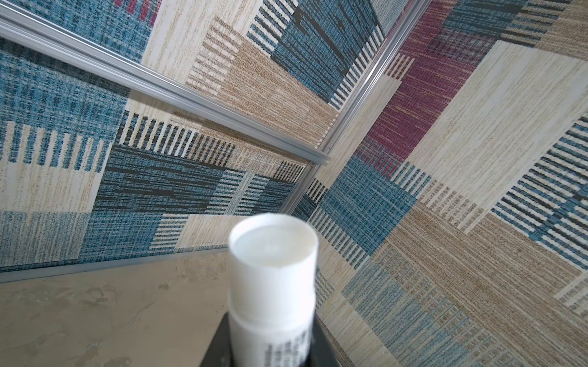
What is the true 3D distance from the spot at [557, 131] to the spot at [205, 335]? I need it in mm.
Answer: Estimated: 794 millimeters.
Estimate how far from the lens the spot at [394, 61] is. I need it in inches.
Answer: Approximately 28.3 inches.
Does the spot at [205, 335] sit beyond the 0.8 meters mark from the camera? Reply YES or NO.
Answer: NO
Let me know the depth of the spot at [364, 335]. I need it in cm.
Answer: Estimated at 68.9 centimeters.
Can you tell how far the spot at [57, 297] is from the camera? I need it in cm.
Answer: 37.0 centimeters.
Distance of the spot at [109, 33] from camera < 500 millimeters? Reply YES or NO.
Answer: YES
